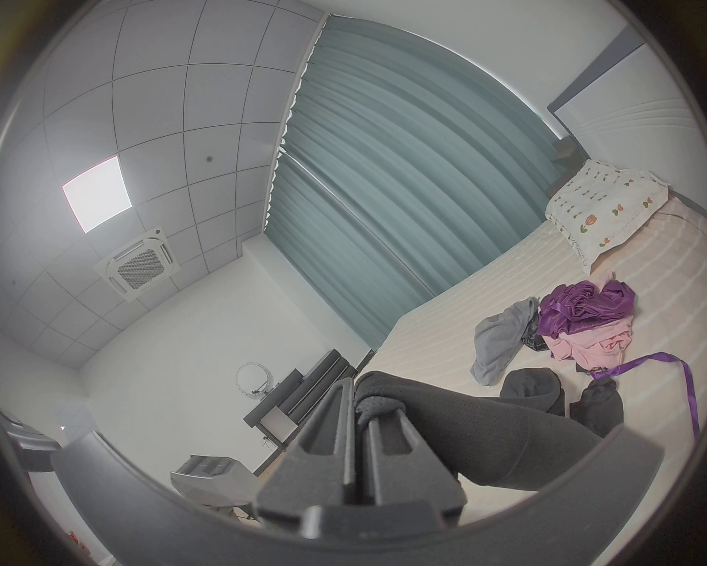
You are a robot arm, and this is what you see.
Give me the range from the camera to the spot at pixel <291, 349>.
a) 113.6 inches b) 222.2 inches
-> a)
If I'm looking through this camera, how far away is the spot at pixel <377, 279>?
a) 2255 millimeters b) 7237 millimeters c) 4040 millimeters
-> a)
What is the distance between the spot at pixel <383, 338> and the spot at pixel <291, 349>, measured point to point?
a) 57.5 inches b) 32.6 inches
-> a)
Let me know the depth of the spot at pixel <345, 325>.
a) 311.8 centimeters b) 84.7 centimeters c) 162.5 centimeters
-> a)
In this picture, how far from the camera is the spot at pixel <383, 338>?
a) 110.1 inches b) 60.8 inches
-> a)
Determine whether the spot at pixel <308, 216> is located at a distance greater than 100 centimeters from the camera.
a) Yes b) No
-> a)
